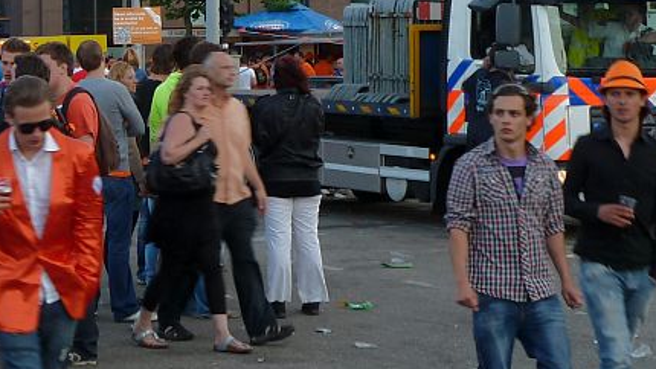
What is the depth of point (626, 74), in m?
9.730
